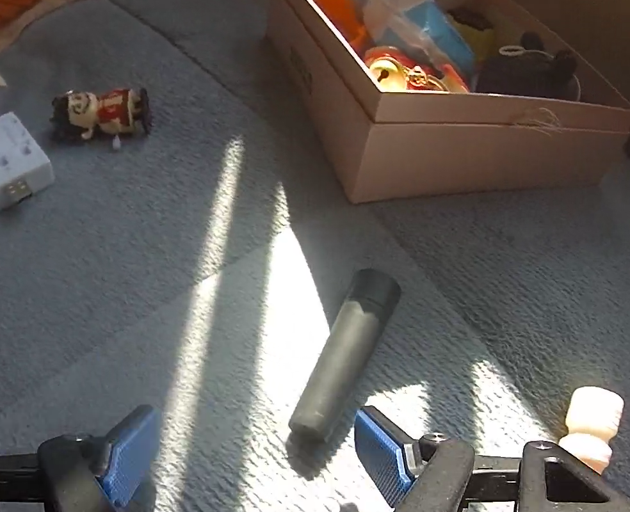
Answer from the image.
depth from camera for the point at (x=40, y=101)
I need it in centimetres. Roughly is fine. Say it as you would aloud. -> twenty-nine centimetres
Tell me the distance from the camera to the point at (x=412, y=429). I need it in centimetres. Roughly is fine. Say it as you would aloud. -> eighteen centimetres
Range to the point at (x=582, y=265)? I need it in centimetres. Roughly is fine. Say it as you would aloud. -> twenty-four centimetres
